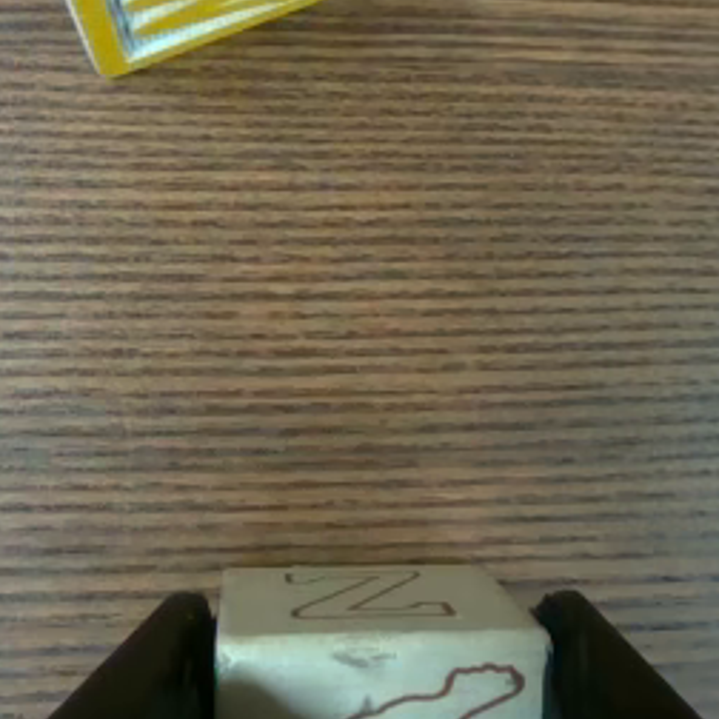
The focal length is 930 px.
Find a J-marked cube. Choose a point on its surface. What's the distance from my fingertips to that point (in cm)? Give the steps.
Where the fingertips would meet: pixel (372, 643), depth ~ 9.5 cm
J-marked cube: pixel (375, 657), depth ~ 8.3 cm
Forward = object depth - fingertip depth = 8.3 - 9.5 = -1.2 cm
Right of the fingertips ~ 0.0 cm
Down from the fingertips ~ -0.3 cm
Distance = sqrt(forward**2 + right**2 + down**2) = sqrt((-1.2)**2 + 0.0**2 + (-0.3)**2) = 1.2 cm
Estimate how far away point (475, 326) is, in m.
0.115
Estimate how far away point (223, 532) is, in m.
0.109
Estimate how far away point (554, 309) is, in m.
0.117
